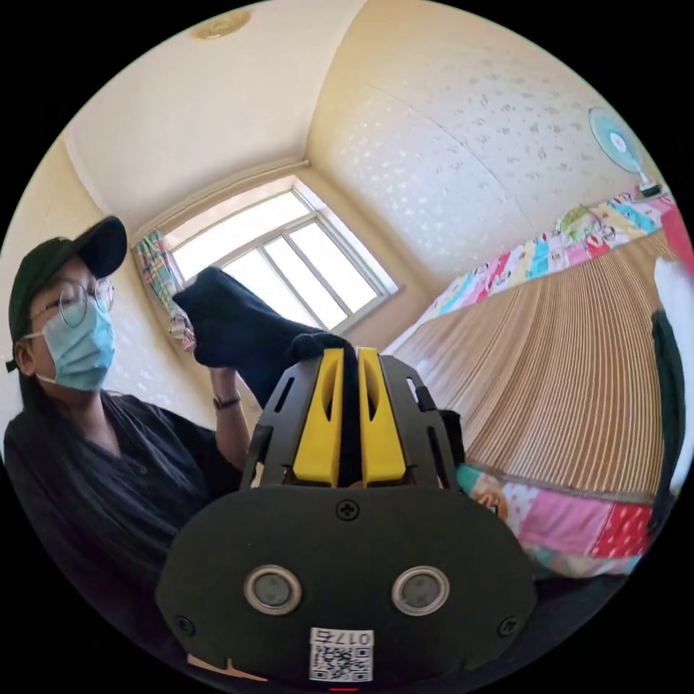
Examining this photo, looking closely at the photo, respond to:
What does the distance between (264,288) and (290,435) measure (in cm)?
232.6

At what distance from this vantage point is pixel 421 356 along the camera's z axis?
3.398ft

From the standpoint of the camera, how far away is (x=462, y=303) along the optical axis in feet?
3.993

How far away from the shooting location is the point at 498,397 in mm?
418

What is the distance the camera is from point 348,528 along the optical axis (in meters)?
0.040

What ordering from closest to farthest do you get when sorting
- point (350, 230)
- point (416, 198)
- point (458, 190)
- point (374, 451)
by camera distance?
point (374, 451)
point (458, 190)
point (416, 198)
point (350, 230)

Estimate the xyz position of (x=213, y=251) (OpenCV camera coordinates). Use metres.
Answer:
(-1.624, -1.230, 1.939)

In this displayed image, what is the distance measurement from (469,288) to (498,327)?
87.2 cm

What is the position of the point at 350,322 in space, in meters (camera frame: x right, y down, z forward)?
(0.018, -0.342, 2.173)

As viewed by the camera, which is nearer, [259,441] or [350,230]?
[259,441]

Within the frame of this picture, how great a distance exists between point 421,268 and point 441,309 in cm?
97.2

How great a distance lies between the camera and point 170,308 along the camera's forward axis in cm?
139.8

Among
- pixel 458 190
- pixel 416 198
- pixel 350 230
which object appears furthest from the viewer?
pixel 350 230

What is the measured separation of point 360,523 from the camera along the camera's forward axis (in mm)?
41

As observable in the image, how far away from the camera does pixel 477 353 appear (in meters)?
0.654

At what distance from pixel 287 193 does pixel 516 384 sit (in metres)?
3.283

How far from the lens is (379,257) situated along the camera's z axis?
88.03 inches

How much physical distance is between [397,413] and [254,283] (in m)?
2.390

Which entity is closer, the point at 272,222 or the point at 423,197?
the point at 423,197

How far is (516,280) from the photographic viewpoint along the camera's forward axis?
830 millimetres

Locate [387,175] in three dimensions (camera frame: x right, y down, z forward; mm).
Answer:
(397, -1837, 1580)

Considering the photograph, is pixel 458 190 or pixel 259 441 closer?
pixel 259 441

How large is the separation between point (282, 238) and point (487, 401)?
102.83 inches
